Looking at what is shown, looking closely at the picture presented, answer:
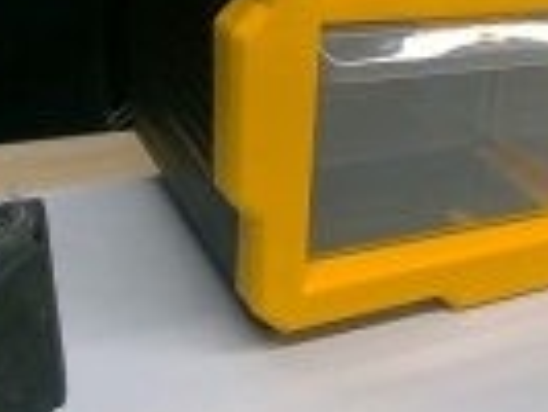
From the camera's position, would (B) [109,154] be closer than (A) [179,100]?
No

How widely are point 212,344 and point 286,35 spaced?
111 millimetres

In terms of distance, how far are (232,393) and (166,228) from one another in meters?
0.10

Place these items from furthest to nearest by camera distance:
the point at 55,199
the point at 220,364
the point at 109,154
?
the point at 109,154, the point at 55,199, the point at 220,364

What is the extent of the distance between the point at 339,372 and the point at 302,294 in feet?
0.09

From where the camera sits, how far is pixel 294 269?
0.934 feet

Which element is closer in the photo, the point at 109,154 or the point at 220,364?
the point at 220,364

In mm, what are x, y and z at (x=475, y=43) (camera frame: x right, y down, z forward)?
(63, -51, 272)

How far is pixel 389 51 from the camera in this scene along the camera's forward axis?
26.2cm

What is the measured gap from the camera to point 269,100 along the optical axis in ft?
0.83

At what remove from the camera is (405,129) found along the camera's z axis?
0.959 ft

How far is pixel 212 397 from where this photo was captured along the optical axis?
0.28 metres

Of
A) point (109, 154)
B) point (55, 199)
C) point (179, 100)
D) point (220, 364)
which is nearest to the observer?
point (220, 364)

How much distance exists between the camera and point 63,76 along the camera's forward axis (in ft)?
3.75

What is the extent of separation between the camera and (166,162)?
1.221ft

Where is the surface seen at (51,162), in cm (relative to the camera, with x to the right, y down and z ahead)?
(-10.2, -2.1, 43.9)

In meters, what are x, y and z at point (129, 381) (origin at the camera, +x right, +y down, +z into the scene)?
(-0.043, 0.054, 0.288)

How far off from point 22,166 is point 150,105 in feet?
0.29

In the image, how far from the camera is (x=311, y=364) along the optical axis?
295mm

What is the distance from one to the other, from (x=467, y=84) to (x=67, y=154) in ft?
0.73

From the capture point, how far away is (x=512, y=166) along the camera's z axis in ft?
1.04

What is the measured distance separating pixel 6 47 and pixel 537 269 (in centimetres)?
90.4

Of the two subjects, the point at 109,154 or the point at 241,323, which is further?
the point at 109,154
